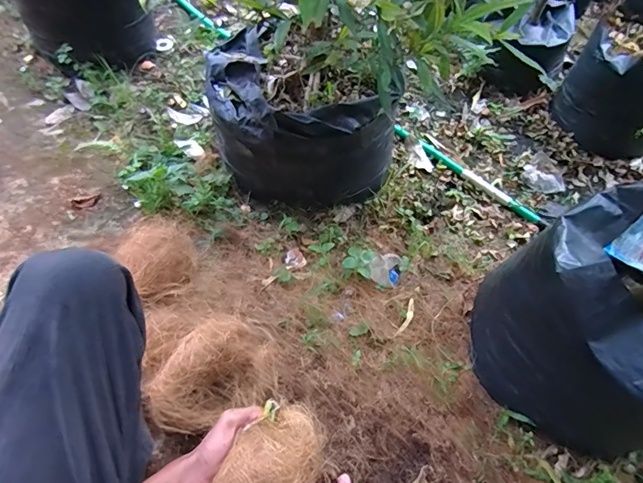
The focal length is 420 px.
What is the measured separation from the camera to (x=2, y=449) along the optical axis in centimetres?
33.4

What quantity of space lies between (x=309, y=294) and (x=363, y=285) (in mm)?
113

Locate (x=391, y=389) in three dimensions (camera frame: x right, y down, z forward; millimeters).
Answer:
(117, 246, 692)

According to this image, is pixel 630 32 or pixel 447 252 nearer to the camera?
pixel 447 252

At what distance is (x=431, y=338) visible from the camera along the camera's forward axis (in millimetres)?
748

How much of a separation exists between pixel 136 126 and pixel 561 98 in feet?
3.671

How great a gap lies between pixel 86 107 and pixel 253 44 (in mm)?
490

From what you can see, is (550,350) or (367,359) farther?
(367,359)

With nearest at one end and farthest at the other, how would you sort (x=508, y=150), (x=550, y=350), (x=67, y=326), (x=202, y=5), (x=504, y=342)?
(x=67, y=326) → (x=550, y=350) → (x=504, y=342) → (x=508, y=150) → (x=202, y=5)

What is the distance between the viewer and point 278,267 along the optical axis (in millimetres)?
804

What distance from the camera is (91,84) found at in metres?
1.043

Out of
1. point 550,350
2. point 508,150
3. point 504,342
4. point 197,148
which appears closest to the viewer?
point 550,350

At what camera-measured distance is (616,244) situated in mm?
625

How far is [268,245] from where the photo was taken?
2.713ft

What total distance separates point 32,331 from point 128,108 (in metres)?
0.850

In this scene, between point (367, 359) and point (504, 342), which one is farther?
point (367, 359)

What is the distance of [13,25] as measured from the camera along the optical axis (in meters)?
1.229

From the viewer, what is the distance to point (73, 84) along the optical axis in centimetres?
104.7

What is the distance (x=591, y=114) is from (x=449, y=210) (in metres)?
0.486

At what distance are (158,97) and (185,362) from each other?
77.0 centimetres

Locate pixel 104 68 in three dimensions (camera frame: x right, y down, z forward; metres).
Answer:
(-0.565, -0.451, 1.073)

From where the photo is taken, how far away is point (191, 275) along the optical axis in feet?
2.331

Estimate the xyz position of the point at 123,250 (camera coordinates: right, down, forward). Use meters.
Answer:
(-0.332, 0.015, 0.693)
